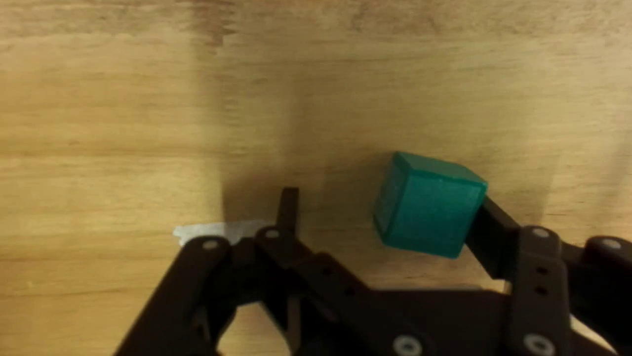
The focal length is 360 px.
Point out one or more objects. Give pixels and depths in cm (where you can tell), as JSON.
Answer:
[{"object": "green block", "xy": [434, 210], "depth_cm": 14.1}, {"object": "pale tape scrap", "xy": [212, 229]}]

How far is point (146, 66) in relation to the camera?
144 mm

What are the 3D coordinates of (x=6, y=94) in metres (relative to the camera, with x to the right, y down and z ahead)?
(-0.125, -0.034, 0.145)

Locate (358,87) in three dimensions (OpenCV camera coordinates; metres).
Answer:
(0.017, -0.038, 0.150)

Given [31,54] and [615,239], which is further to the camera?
[31,54]

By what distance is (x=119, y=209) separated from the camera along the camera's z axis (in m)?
0.162

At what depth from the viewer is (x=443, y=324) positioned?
0.085 metres

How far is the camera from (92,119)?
0.150 m

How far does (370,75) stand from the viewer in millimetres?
149

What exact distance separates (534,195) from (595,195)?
0.029 metres

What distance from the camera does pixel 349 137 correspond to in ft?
0.514

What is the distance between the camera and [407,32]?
0.474 ft

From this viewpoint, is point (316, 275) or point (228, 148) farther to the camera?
point (228, 148)

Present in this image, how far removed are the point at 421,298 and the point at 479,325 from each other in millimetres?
14

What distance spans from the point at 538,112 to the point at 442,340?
120mm

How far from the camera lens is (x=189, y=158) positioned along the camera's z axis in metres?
0.157

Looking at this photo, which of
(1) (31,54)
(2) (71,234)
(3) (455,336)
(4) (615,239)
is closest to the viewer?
(3) (455,336)

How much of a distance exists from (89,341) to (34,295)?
0.113 ft
